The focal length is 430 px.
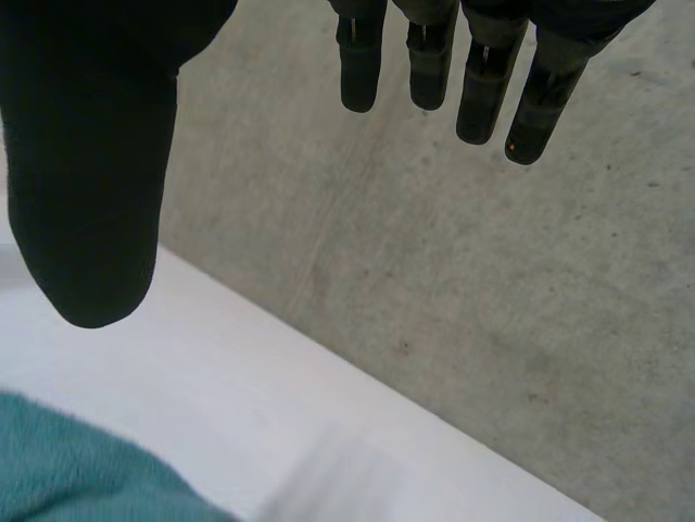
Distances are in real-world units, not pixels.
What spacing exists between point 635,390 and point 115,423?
653 mm

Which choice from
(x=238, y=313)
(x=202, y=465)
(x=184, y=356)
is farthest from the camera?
(x=238, y=313)

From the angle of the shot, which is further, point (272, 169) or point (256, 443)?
point (272, 169)

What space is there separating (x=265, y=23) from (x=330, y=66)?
14.9 cm

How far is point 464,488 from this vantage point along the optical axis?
54.6cm

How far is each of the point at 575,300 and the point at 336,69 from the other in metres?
0.512

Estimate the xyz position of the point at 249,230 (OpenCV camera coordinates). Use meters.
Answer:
(-0.173, -0.050, 0.783)

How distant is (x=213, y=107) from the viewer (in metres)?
0.786

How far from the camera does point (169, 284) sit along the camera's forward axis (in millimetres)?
724

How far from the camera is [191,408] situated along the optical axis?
1.563ft

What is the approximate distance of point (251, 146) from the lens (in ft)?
2.512

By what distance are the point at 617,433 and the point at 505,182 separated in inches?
15.40

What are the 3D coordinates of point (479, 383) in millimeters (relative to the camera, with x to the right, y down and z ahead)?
(211, 195, 664)

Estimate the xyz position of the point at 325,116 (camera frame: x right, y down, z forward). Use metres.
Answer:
(-0.031, -0.234, 0.712)

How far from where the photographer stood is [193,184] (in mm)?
817

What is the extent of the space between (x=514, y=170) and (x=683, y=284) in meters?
0.264

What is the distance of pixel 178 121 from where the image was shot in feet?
2.679

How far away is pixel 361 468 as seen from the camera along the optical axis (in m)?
0.499

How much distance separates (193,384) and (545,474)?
1.744 ft

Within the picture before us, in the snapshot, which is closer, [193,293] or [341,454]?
[341,454]

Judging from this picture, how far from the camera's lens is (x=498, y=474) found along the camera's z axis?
23.98 inches

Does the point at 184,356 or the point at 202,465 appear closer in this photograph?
the point at 202,465

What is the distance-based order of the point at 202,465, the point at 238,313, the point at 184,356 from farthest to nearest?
the point at 238,313, the point at 184,356, the point at 202,465
